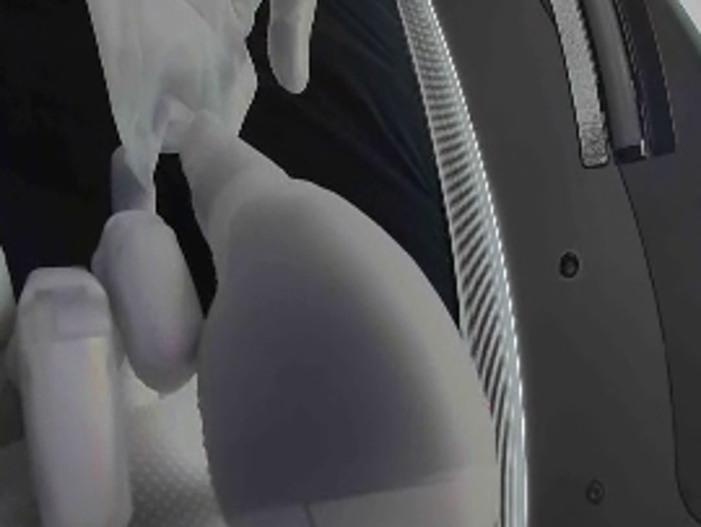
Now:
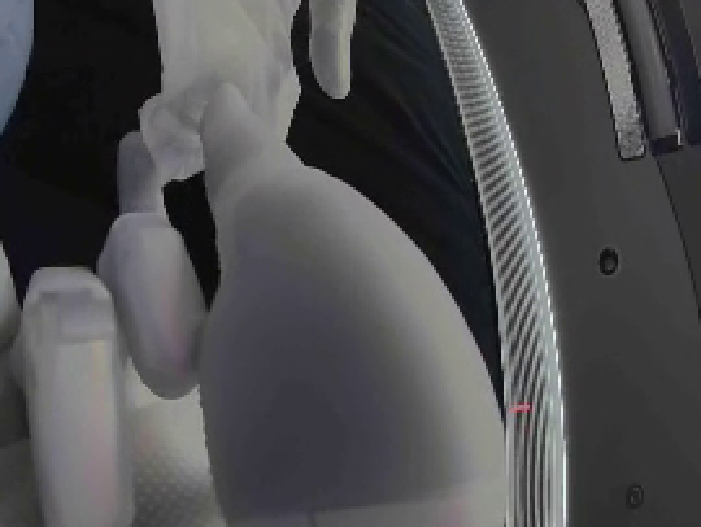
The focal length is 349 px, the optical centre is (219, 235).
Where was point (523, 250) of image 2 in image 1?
[484, 253]
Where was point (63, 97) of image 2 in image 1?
[28, 82]
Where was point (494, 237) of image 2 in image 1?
[457, 239]
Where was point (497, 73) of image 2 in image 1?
[464, 80]
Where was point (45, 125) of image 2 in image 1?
[8, 111]
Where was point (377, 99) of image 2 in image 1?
[345, 99]
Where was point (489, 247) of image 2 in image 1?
[452, 249]
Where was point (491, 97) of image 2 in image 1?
[458, 102]
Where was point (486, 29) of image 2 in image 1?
[456, 37]
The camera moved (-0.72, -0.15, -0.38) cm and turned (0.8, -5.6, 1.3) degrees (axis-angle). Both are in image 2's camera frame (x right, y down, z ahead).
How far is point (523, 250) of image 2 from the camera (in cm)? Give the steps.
In image 1: (484, 253)
Lens distortion: too large to triangulate
Estimated depth ≈ 111.5 cm
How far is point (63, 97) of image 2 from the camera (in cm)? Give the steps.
In image 1: (28, 82)
Lens distortion: too large to triangulate
Estimated depth ≈ 68.9 cm
